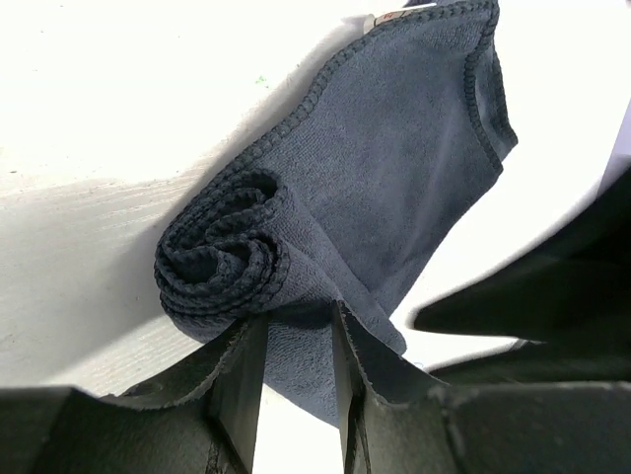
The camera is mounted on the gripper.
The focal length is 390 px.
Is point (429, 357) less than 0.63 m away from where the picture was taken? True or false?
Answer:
true
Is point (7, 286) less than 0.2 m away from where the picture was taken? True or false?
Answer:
true
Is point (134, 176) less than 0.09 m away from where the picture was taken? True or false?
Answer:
false
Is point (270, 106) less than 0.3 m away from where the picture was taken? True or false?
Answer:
true
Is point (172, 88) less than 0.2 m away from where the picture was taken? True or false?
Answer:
true
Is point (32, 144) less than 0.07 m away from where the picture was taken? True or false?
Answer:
false
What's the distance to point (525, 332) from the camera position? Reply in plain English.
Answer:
In camera coordinates, point (525, 332) has a depth of 0.193 m.
